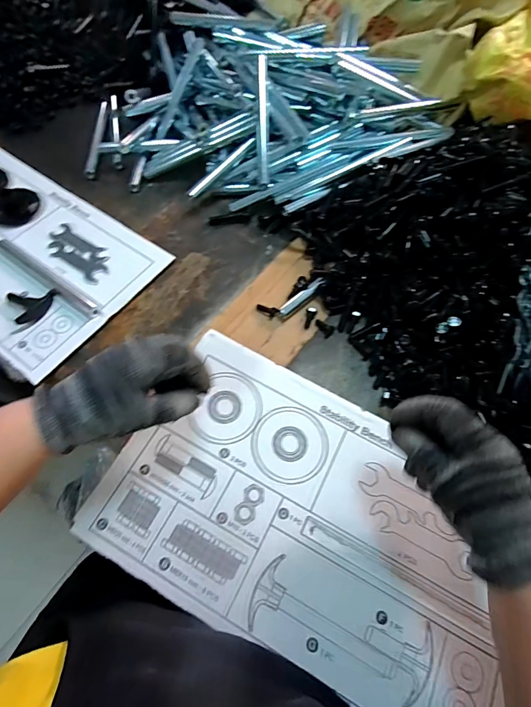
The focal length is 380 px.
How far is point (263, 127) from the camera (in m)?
0.515
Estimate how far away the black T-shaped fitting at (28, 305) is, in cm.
44.6
